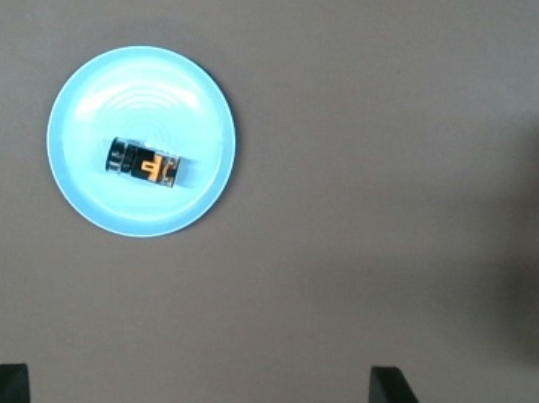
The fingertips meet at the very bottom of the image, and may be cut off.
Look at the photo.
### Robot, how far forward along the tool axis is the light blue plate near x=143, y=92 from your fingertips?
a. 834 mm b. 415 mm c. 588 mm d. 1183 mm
b

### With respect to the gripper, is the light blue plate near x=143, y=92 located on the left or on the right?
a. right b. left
b

